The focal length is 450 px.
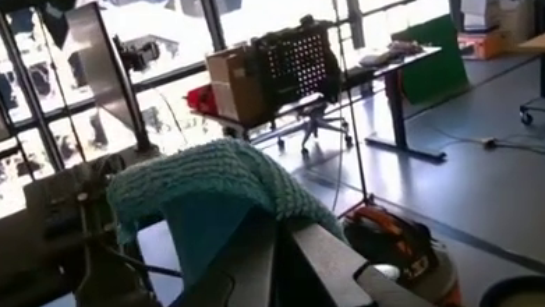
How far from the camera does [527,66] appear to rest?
541.5 centimetres

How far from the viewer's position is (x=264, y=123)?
2.62 metres

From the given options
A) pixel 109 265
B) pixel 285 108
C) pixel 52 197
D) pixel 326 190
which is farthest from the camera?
pixel 326 190

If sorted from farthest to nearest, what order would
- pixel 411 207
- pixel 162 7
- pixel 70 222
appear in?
pixel 162 7 → pixel 411 207 → pixel 70 222

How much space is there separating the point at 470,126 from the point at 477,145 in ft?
1.42

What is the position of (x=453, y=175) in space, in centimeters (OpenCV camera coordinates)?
(130.2, 15.6, 339.2)

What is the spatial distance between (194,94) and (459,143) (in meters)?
2.23

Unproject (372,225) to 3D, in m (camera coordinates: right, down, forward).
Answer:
(0.358, 0.259, 1.671)

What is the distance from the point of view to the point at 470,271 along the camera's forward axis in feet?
7.87

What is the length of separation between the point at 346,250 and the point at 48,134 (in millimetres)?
3808

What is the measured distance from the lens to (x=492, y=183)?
3.16 metres

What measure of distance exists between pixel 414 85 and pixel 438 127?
0.66 metres

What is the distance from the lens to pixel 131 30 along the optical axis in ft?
13.03

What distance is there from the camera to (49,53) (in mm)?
3331

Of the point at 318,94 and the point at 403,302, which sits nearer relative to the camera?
the point at 403,302

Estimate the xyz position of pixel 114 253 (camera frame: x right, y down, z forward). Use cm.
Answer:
(-17.0, 10.7, 47.4)

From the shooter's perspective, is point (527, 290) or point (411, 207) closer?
point (527, 290)

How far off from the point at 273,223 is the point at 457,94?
5.34 m

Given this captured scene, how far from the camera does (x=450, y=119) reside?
14.366 feet

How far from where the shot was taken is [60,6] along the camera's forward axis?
3519 mm

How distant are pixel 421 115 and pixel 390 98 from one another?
0.97 m

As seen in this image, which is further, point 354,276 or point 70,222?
point 70,222

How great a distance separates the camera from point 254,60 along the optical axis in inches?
98.90
